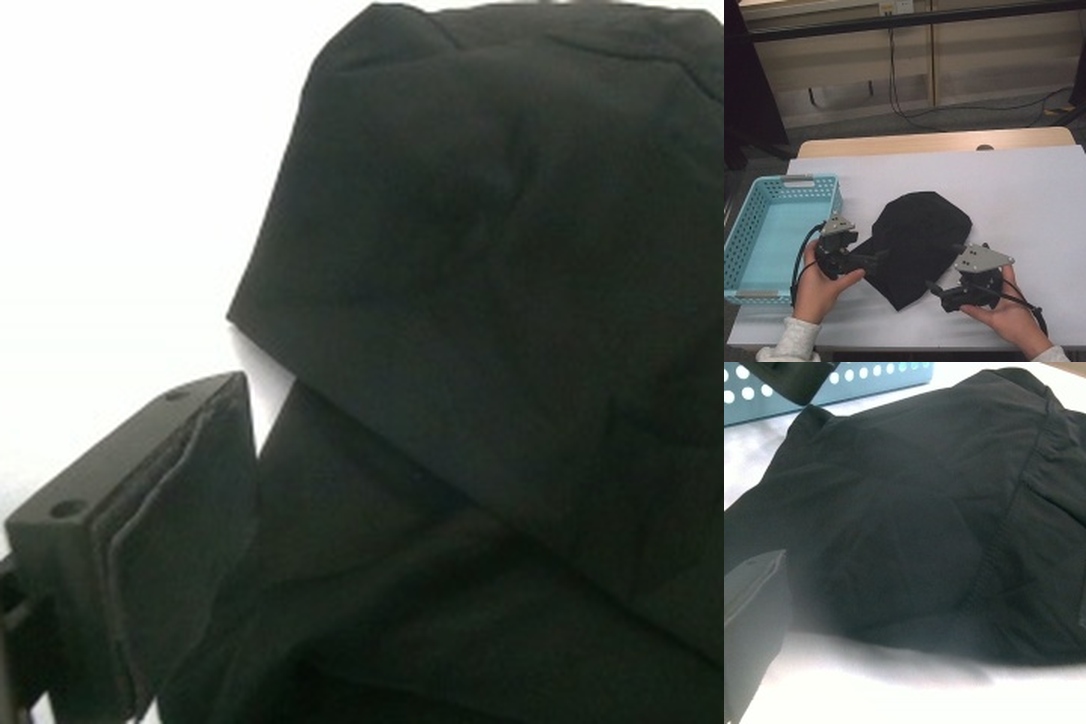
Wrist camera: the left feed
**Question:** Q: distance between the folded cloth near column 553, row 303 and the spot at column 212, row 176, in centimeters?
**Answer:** I'd say 13.8 cm.

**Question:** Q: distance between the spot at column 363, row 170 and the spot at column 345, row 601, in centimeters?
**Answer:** I'd say 8.4 cm.

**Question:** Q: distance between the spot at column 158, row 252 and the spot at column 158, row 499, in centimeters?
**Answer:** I'd say 13.5 cm.

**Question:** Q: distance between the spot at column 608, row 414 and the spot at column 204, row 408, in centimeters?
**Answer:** I'd say 6.1 cm.

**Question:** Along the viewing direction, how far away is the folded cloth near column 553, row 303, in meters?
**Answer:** Close to 0.111 m.

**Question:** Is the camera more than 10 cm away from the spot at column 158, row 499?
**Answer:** no

